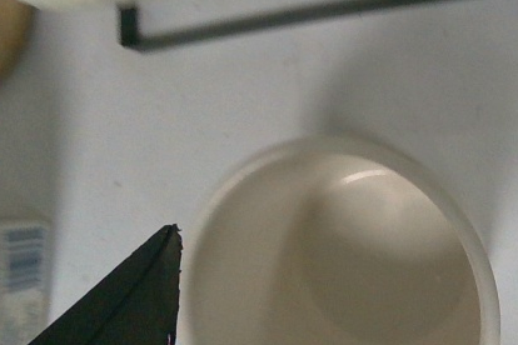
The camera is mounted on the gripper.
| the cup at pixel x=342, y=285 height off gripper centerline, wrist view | Down: 10.3 centimeters. |
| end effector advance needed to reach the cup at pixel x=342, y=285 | 7.5 centimeters. |
